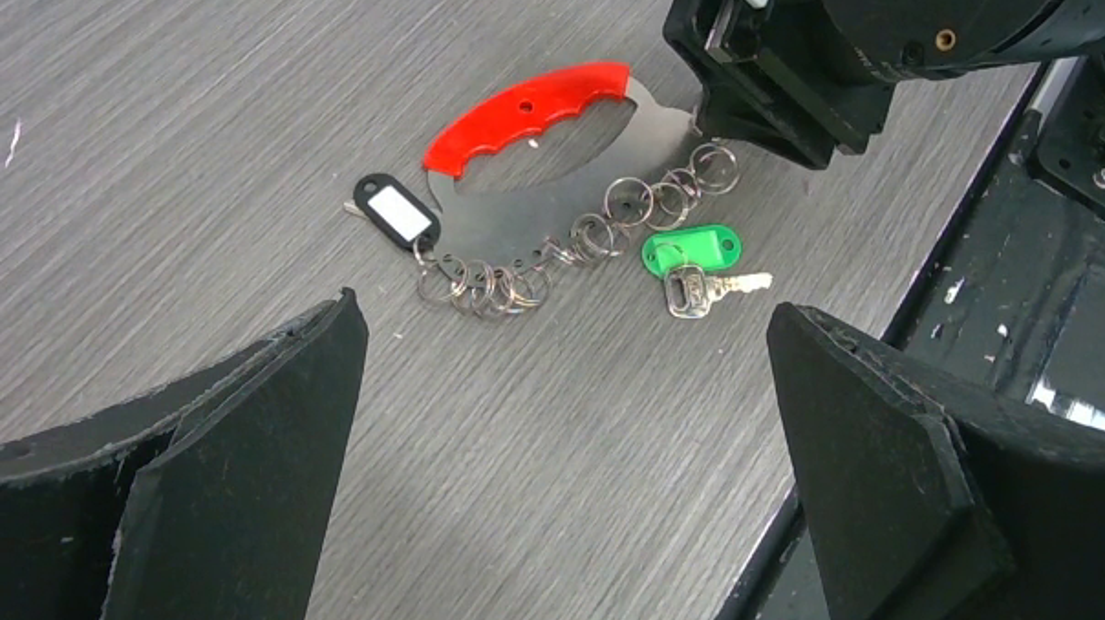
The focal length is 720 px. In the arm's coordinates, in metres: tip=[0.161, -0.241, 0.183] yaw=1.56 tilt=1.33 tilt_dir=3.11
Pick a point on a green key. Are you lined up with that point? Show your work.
Green key: pixel (708, 247)
Where the gripper would land if lowered straight down: (535, 451)
Gap right in the image ≈ 0.078 m
Gap up in the image ≈ 0.094 m
Image right, in the arm's axes = (cos(yaw), sin(yaw)) = (cos(1.56), sin(1.56)) = (0.011, 1.000)
Image up, in the arm's axes = (-sin(yaw), cos(yaw)) = (-1.000, 0.011)
Move = gap right · image right + gap up · image up = 0.078 · (0.011, 1.000) + 0.094 · (-1.000, 0.011) = (-0.093, 0.079) m
Target = tip + move = (0.161, -0.241) + (-0.093, 0.079) = (0.068, -0.162) m
Length of the move = √((-0.093)² + 0.079²) = 0.122 m
Lined up (within 0.02 m)? 0.122 ≥ 0.02, so no
